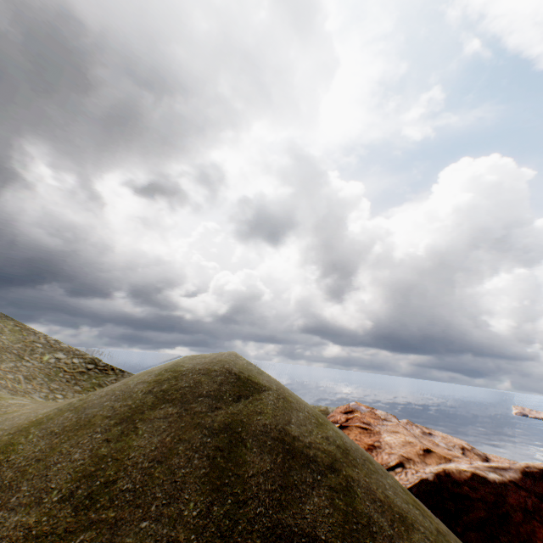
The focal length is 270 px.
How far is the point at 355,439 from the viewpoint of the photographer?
17547mm

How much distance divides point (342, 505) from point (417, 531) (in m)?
2.34

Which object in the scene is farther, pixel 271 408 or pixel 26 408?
pixel 26 408

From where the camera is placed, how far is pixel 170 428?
760 cm

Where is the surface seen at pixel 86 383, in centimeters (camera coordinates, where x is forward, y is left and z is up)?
(2866, 1957, -1187)

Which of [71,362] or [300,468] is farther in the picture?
[71,362]

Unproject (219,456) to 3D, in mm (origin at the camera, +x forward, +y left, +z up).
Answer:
(6949, 1336, -4723)

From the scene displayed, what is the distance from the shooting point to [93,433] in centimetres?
746

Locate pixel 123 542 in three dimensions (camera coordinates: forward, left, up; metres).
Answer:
(5.10, 2.78, -5.09)

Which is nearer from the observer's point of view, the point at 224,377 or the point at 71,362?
the point at 224,377

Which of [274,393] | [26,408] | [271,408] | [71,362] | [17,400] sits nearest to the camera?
[271,408]

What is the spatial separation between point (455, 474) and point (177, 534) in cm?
1448

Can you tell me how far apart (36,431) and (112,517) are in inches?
162

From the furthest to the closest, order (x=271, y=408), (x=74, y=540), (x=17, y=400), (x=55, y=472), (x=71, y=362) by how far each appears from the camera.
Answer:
(x=71, y=362)
(x=17, y=400)
(x=271, y=408)
(x=55, y=472)
(x=74, y=540)

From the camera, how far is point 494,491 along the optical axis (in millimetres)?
13484

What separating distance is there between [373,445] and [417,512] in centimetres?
998

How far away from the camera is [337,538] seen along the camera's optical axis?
578cm

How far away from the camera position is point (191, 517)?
5.60 m

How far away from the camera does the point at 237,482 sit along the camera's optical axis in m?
6.40

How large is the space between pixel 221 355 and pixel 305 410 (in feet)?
14.2

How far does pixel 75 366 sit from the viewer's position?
30328 mm

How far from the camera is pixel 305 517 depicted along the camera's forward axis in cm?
601

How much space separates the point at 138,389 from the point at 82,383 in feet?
84.4
